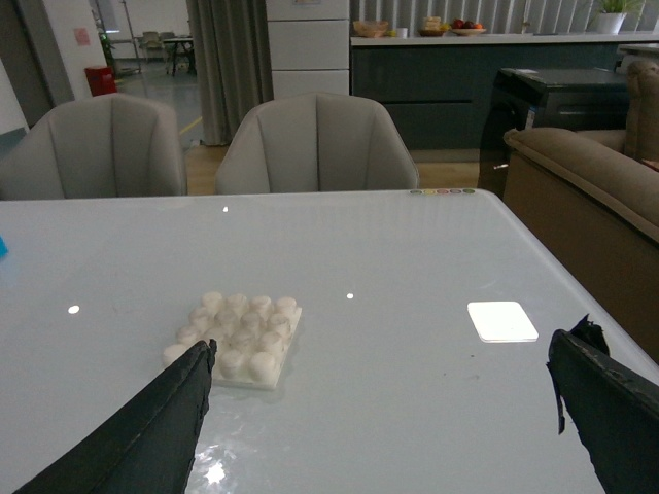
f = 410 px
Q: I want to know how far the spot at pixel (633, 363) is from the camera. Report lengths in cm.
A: 43.8cm
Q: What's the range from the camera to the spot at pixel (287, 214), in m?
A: 0.802m
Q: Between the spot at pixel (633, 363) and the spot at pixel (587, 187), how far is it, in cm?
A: 83.3cm
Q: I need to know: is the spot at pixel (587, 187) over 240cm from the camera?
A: nope
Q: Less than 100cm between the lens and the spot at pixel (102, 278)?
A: yep
